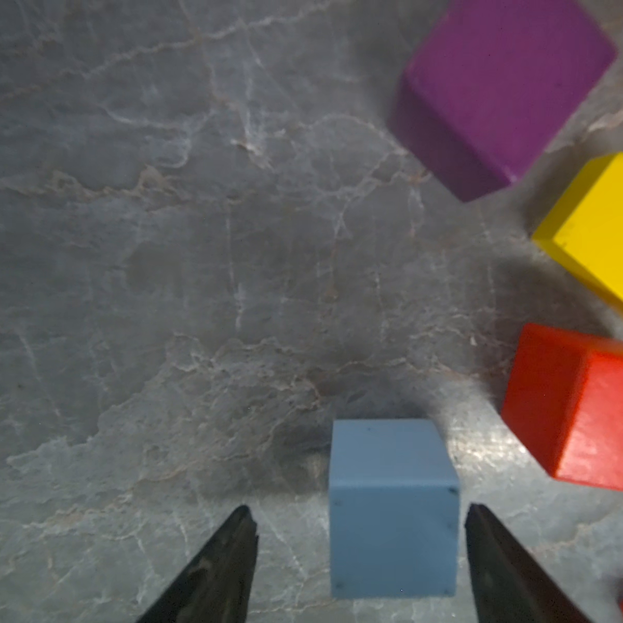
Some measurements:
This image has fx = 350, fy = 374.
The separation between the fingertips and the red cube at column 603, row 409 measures 2.5 in.
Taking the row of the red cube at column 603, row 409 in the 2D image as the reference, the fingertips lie below it.
